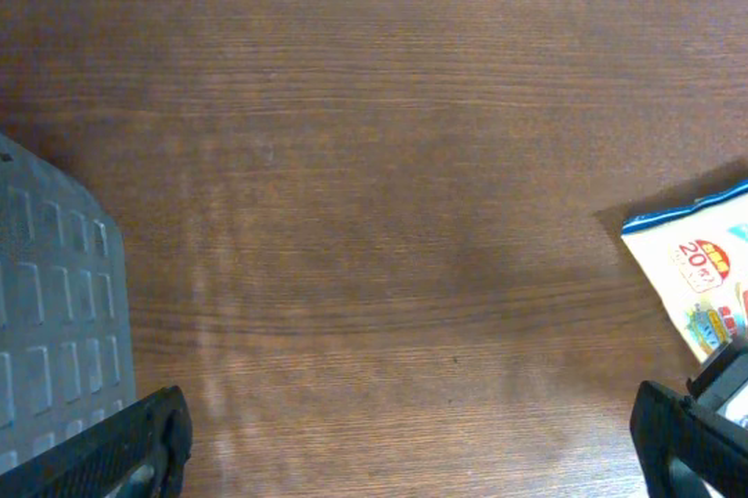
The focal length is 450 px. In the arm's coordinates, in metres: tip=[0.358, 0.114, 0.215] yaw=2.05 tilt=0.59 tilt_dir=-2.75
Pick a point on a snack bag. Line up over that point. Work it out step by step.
Snack bag: at (719, 249)
Spot straight below the gripper: (391, 339)
Offset right in the image ~ 0.228 m
Offset up in the image ~ 0.065 m
Image right, in the arm's axes = (cos(yaw), sin(yaw)) = (cos(2.05), sin(2.05)) = (-0.461, 0.887)
Image up, in the arm's axes = (-sin(yaw), cos(yaw)) = (-0.887, -0.461)
Move = offset right * image right + offset up * image up = 0.228 * (-0.461, 0.887) + 0.065 * (-0.887, -0.461) = (-0.163, 0.172) m
Target = tip + move = (0.358, 0.114) + (-0.163, 0.172) = (0.195, 0.286) m
Distance to move = sqrt((-0.163)**2 + 0.172**2) = 0.237 m
Lined up before the move (within 0.02 m)? 0.237 >= 0.02, so no
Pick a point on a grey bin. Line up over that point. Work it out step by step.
Grey bin: at (50, 354)
Spot straight below the gripper: (391, 339)
Offset right in the image ~ -0.165 m
Offset up in the image ~ -0.003 m
Image right, in the arm's axes = (cos(yaw), sin(yaw)) = (cos(2.05), sin(2.05)) = (-0.461, 0.887)
Image up, in the arm's axes = (-sin(yaw), cos(yaw)) = (-0.887, -0.461)
Move = offset right * image right + offset up * image up = -0.165 * (-0.461, 0.887) + (-0.003) * (-0.887, -0.461) = (0.079, -0.145) m
Target = tip + move = (0.358, 0.114) + (0.079, -0.145) = (0.437, -0.031) m
Distance to move = sqrt(0.079**2 + (-0.145)**2) = 0.165 m
Lined up before the move (within 0.02 m)? 0.165 >= 0.02, so no
